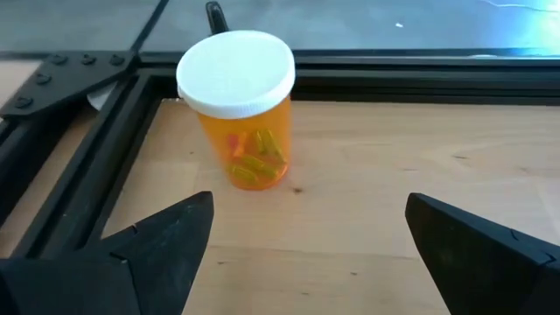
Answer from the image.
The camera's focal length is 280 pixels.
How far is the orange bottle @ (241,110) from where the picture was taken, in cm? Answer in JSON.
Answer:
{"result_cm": 9.8}
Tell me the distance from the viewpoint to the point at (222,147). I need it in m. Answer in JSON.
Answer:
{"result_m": 0.119}
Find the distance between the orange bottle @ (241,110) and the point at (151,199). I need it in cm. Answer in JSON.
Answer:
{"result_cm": 8.9}
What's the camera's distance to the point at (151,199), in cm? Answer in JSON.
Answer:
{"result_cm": 15.4}
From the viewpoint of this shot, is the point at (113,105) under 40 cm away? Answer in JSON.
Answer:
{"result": true}
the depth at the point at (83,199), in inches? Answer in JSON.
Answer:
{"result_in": 5.2}
